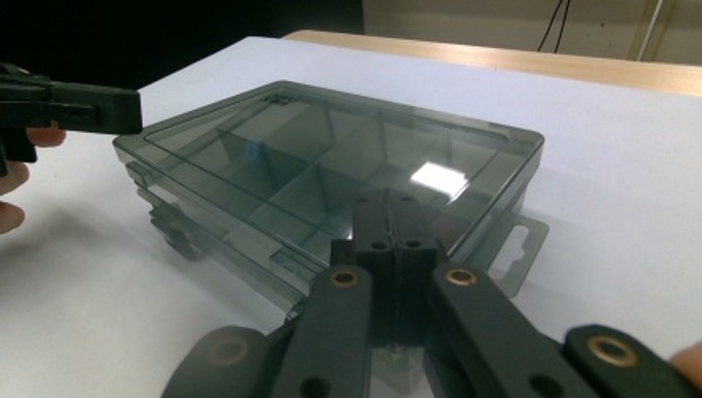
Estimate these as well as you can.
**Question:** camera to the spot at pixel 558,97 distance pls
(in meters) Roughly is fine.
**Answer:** The depth is 0.28m.

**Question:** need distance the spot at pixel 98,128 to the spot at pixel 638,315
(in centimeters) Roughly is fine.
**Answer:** approx 28cm

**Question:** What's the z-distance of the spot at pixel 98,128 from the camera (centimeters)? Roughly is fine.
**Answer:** Depth: 20cm.

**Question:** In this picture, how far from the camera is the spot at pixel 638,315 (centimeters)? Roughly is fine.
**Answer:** Approximately 15cm.

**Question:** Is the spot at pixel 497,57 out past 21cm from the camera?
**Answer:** Yep

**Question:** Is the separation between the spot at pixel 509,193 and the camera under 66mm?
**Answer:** Nope

